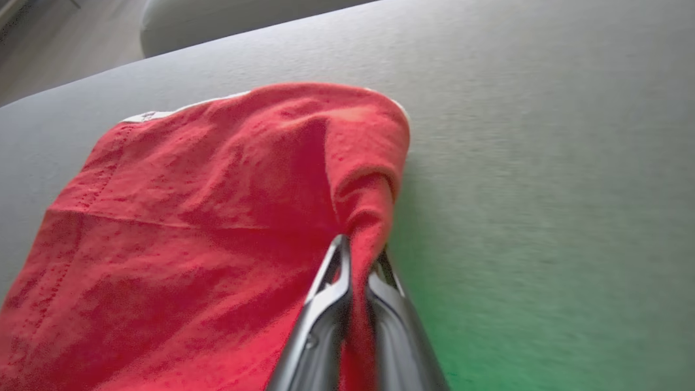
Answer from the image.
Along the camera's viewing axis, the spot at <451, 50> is 20.4 cm out.
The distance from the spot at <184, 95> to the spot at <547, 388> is 31.5 cm.
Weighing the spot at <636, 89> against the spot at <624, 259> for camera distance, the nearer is the spot at <624, 259>.
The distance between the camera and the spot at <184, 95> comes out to 28.4 cm.
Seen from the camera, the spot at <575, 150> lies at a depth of 14.2 cm.
